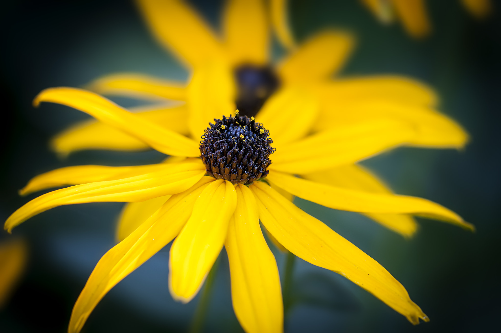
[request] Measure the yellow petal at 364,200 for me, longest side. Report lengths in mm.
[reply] Judging from the image, the yellow petal at 364,200 is about 38 mm long.
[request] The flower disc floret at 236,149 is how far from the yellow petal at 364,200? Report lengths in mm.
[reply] The yellow petal at 364,200 and the flower disc floret at 236,149 sit about 25 mm from each other.
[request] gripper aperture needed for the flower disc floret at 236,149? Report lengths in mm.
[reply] In reality, the flower disc floret at 236,149 is 14 mm wide.
